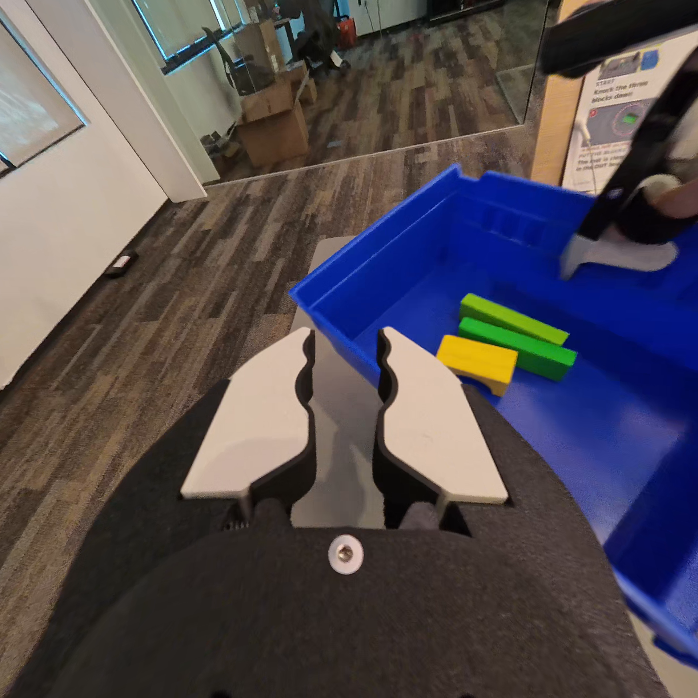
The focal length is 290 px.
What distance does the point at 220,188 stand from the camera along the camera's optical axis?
290.3 centimetres

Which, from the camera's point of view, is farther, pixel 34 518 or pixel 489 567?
pixel 34 518

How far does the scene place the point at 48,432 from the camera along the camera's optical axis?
60.06 inches

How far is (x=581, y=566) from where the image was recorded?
5.2 centimetres

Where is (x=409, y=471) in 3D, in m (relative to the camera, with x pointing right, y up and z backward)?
(0.014, -0.028, -0.067)

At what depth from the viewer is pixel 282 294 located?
173.9cm

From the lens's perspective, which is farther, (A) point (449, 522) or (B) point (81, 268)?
(B) point (81, 268)

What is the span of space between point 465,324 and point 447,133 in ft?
9.622

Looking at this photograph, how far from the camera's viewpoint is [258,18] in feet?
13.533

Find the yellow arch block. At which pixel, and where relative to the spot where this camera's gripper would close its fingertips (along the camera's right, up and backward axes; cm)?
(476,361), offset (10.8, -1.9, -10.0)

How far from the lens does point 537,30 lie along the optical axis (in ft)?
10.647

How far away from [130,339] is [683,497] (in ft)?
7.453

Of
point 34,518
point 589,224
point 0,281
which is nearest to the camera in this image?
point 589,224

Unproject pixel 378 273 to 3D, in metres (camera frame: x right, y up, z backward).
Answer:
(0.029, 0.075, -0.292)

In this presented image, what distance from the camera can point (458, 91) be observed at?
2951 mm

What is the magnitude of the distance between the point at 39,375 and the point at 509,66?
482.4cm

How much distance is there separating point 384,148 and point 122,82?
2052 mm

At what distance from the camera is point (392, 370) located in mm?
100
